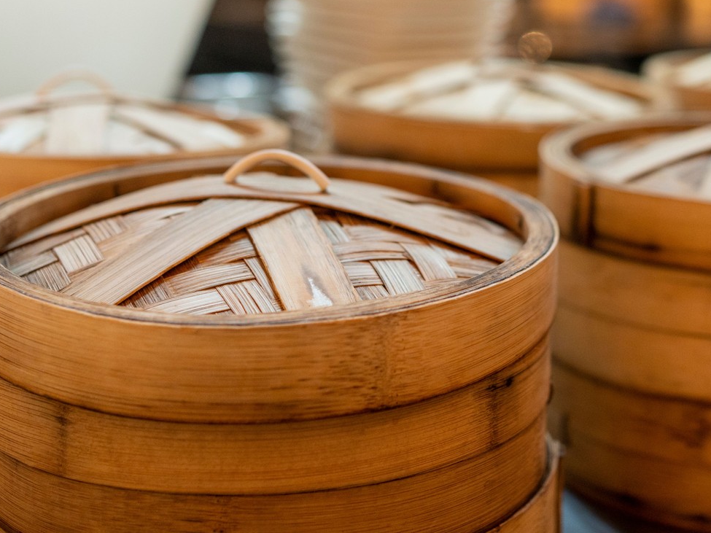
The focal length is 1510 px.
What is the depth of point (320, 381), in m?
0.48
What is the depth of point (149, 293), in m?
0.52
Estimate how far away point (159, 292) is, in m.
0.52
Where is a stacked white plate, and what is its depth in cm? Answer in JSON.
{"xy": [380, 13], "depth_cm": 114.7}
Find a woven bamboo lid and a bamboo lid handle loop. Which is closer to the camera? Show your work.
Woven bamboo lid: at (255, 286), depth: about 52.4 cm
Bamboo lid handle loop: at (280, 158), depth: about 58.6 cm
Comparison: 52.4 < 58.6
Answer: woven bamboo lid
